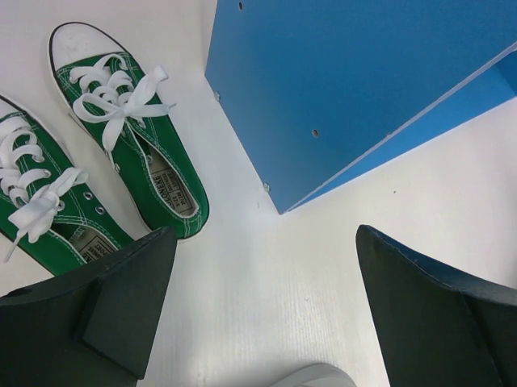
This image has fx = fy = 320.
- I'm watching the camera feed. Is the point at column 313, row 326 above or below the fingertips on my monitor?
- below
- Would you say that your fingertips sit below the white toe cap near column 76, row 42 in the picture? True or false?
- true
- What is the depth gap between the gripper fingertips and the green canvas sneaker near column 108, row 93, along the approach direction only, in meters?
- 0.160 meters
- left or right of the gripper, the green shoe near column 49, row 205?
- left
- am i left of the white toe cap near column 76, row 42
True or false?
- false
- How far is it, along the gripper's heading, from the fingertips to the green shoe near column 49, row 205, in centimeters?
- 5.6 centimeters
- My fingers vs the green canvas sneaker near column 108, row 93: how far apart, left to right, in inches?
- left: 5.4 inches
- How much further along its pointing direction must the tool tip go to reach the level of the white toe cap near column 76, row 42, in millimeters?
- 283 millimeters
